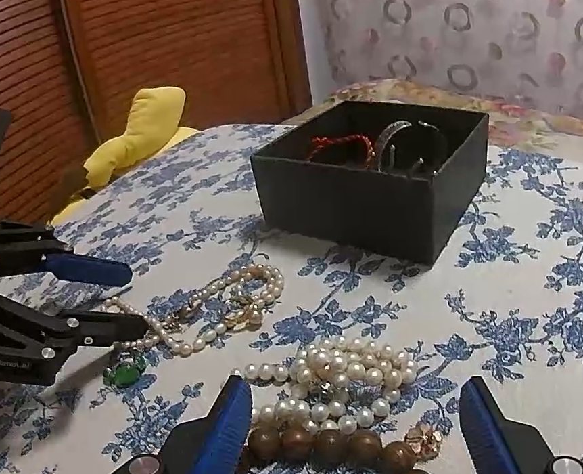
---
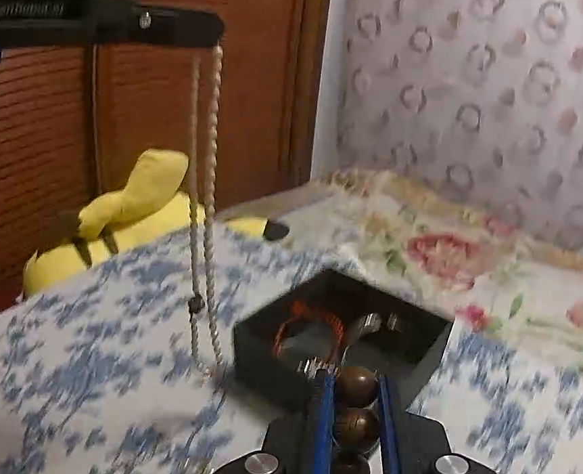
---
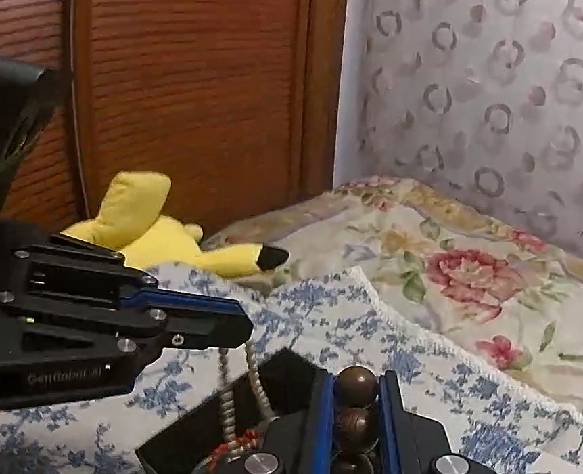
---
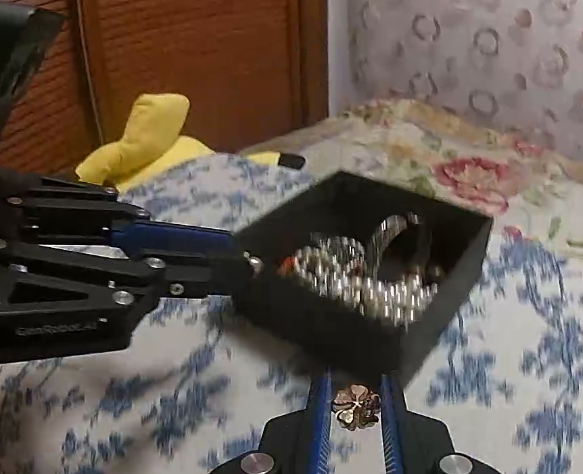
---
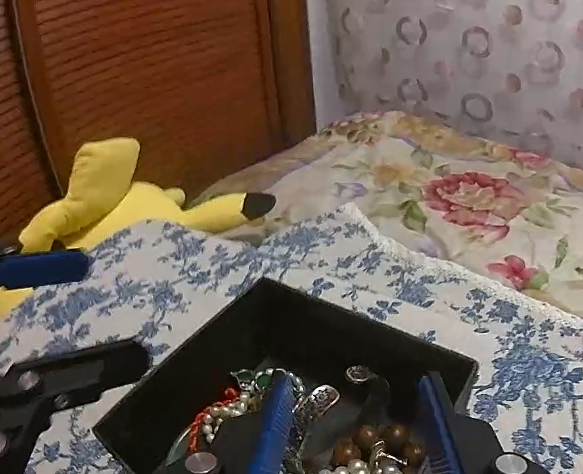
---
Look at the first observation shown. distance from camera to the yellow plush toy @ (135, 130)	69.6 cm
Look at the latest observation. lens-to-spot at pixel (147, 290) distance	34.2 cm
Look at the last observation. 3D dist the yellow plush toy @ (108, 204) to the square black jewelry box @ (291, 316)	50.8 cm
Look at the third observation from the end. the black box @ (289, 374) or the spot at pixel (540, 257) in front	The black box @ (289, 374)
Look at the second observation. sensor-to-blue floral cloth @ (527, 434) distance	26.9 cm
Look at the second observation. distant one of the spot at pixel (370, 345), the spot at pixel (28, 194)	The spot at pixel (28, 194)
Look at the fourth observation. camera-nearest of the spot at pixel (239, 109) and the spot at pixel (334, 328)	The spot at pixel (334, 328)
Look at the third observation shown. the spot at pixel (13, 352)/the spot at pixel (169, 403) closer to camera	The spot at pixel (13, 352)
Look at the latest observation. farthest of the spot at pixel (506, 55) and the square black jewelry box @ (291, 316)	The spot at pixel (506, 55)
